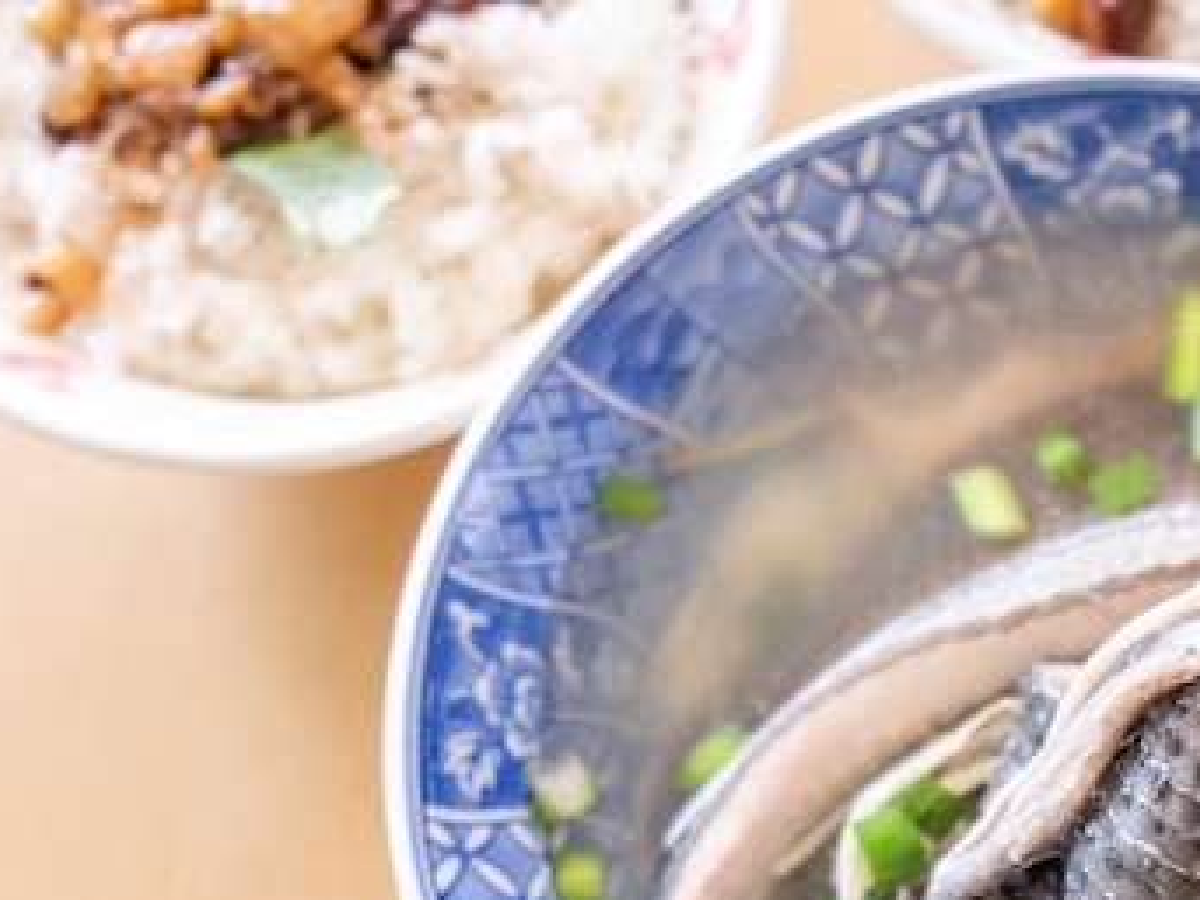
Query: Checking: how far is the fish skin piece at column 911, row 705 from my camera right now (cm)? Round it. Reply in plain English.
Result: The depth of the fish skin piece at column 911, row 705 is 35 centimeters.
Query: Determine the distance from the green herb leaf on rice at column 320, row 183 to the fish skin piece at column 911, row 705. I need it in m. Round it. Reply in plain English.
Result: The actual distance between the green herb leaf on rice at column 320, row 183 and the fish skin piece at column 911, row 705 is close to 0.11 meters.
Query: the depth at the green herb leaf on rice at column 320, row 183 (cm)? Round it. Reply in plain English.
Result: Looking through the camera, the green herb leaf on rice at column 320, row 183 is about 38 centimeters away.
